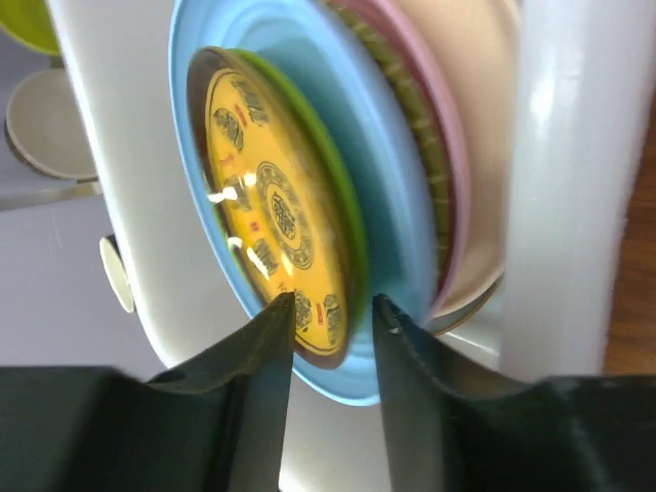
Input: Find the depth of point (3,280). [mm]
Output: I'd say 594 millimetres.
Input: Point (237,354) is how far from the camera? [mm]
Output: 88 millimetres from the camera.
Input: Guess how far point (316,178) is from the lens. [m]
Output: 0.129 metres from the camera.
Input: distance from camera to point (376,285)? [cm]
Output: I'd estimate 15.1 centimetres.
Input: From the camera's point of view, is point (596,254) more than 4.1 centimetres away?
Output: Yes.
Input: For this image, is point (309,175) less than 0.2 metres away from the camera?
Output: Yes.
